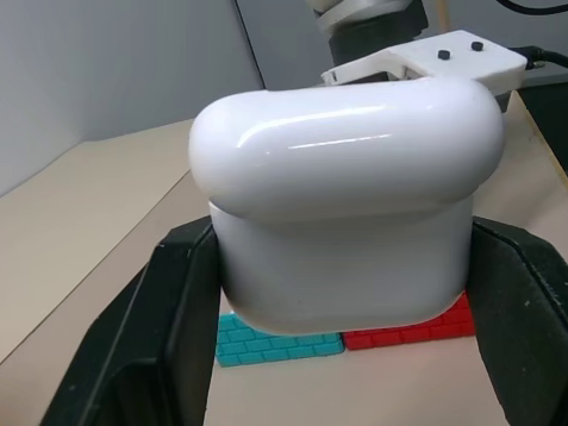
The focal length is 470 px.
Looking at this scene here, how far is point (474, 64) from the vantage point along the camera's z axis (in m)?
0.196

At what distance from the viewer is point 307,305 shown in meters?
0.092

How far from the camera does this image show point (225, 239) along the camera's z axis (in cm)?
8.9

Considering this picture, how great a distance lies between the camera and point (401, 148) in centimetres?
7.2

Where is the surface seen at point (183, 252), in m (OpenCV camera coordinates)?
(-0.017, 0.007, 0.080)

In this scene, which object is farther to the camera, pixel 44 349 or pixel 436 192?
pixel 44 349

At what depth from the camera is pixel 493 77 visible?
0.190 meters

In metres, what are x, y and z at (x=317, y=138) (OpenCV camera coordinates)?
(0.005, -0.012, 0.072)

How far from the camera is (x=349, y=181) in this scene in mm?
73

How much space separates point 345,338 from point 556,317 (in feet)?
0.561

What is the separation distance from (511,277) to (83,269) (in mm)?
399

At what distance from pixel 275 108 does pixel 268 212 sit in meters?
0.017

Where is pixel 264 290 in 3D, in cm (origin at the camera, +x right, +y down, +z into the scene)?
(-0.4, 1.5, 9.1)

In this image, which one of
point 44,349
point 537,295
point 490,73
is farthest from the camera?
point 44,349

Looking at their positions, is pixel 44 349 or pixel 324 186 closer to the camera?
pixel 324 186

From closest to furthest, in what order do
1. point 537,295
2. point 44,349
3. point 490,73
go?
1. point 537,295
2. point 490,73
3. point 44,349

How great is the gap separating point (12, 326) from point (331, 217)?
365mm

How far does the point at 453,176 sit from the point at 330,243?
0.082 ft

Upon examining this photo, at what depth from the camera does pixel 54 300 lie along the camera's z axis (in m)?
0.379

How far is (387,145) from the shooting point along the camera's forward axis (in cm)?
7.2

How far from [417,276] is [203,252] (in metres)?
0.040

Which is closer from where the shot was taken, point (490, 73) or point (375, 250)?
point (375, 250)

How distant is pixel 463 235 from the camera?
8.6cm
